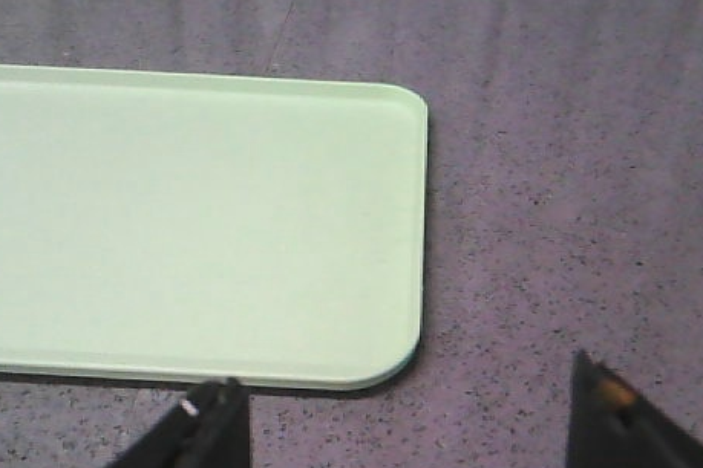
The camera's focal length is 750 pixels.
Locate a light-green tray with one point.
(149, 227)
